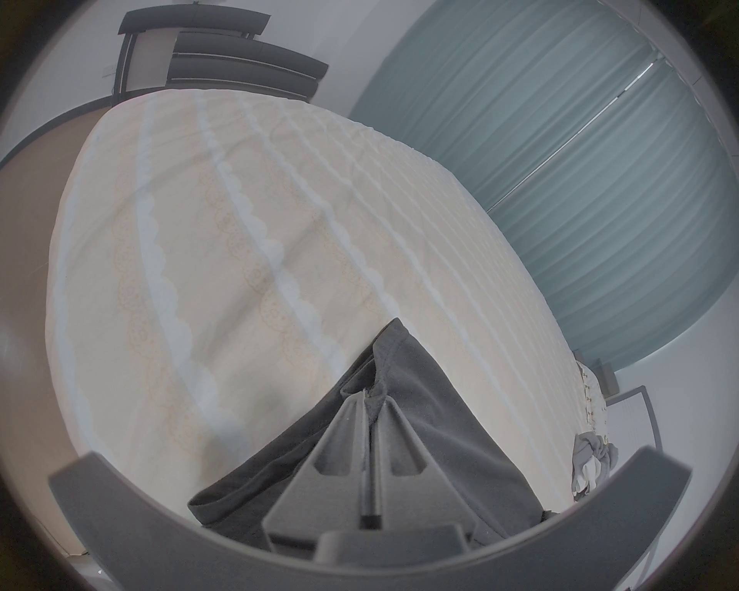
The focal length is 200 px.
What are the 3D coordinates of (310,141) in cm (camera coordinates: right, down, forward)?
(-9.4, -25.0, 26.9)

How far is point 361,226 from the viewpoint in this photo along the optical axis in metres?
0.218

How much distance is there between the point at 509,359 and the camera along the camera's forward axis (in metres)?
0.275

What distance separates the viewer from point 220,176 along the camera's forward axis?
0.464 feet

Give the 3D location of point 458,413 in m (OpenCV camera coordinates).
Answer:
(0.081, 0.106, 0.154)

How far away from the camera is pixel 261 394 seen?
9.6cm

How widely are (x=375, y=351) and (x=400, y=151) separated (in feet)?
2.211

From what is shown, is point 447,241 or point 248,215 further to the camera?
point 447,241

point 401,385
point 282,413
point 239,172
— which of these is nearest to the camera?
point 282,413

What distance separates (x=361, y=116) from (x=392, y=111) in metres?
0.352

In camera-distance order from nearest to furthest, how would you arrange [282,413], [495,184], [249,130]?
1. [282,413]
2. [249,130]
3. [495,184]

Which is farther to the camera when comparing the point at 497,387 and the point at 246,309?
the point at 497,387

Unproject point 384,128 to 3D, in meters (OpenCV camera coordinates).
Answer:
(0.140, -1.482, 1.451)

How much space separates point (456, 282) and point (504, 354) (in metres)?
0.139

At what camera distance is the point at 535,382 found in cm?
30.3

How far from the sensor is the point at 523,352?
1.069 ft

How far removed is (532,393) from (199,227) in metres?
0.504

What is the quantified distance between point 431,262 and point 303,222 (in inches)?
6.85

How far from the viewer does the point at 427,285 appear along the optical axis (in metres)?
0.233

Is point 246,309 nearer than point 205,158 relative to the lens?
Yes

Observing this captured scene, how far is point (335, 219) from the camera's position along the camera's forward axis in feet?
0.652

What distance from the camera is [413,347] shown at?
0.529ft

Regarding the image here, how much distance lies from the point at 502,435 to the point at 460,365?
4.42 inches
